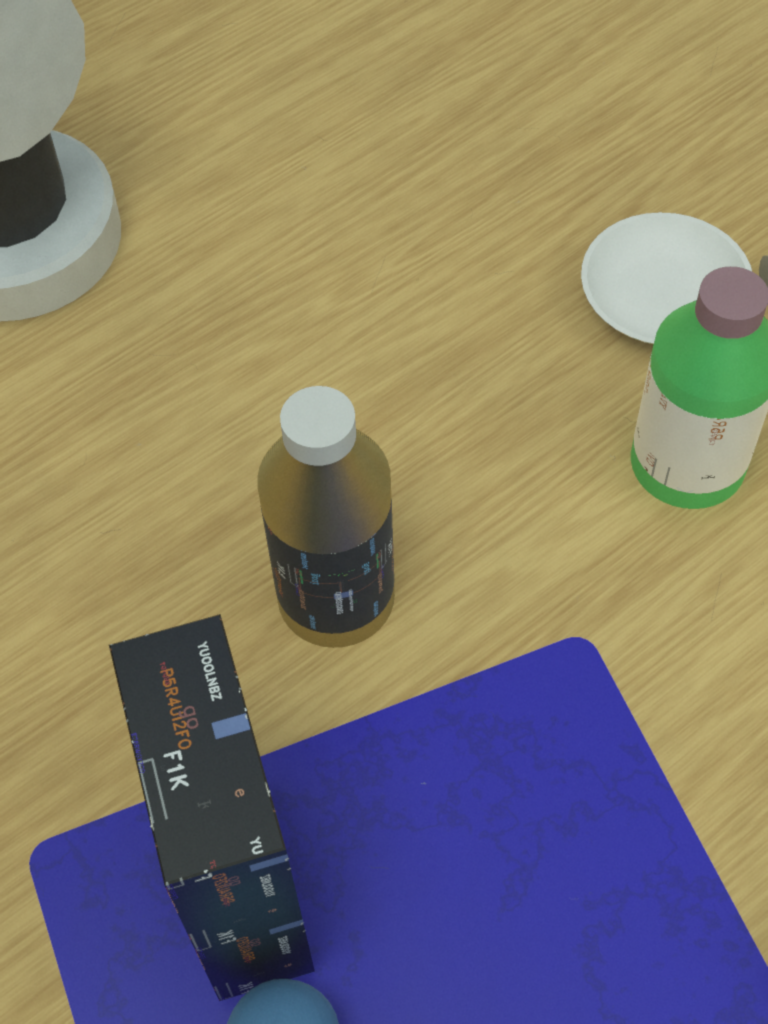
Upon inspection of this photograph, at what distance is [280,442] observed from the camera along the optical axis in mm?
631

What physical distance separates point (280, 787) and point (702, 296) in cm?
28.7

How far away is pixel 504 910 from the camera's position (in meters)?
0.65

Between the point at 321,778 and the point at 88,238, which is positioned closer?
the point at 321,778

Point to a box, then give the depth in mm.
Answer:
(211,806), 514 mm

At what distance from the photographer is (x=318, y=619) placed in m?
0.70

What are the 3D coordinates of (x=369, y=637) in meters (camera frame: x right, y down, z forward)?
(-0.007, 0.060, 0.724)

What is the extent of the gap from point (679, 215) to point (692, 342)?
18.5cm

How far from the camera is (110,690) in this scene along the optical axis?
0.71 m

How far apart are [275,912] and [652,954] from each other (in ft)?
0.59

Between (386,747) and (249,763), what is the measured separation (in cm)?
18.0

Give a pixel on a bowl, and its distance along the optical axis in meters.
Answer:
(652, 269), 0.832 meters

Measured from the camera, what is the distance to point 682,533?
29.53 inches

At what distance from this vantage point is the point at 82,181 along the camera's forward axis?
2.735 ft

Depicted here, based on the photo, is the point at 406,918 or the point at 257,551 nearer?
the point at 406,918

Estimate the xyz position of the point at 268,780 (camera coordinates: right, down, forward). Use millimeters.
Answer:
(-52, 122, 687)

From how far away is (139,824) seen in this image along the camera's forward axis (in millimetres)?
678

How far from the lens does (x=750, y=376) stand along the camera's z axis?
2.213 ft

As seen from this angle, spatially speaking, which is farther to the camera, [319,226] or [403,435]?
[319,226]
